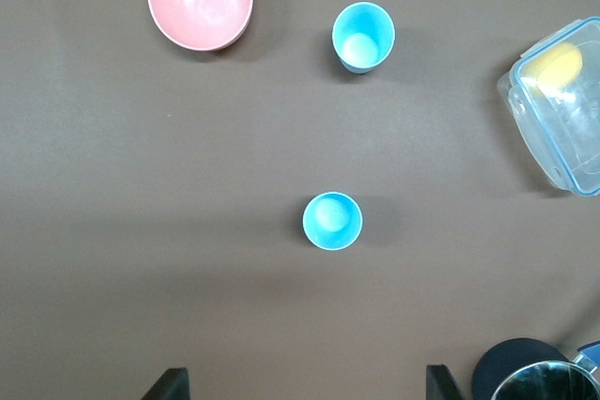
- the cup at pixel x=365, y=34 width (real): 0.082 m
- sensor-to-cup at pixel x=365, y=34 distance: 0.564 m
